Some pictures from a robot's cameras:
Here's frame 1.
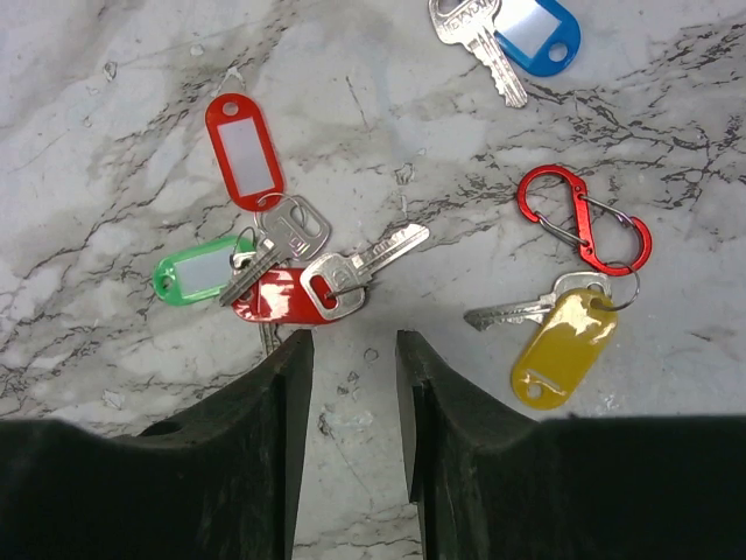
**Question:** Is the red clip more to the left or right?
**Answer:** right

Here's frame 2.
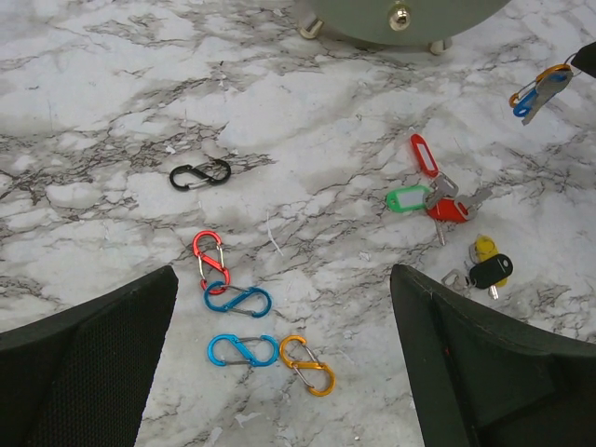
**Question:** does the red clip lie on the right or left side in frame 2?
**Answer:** left

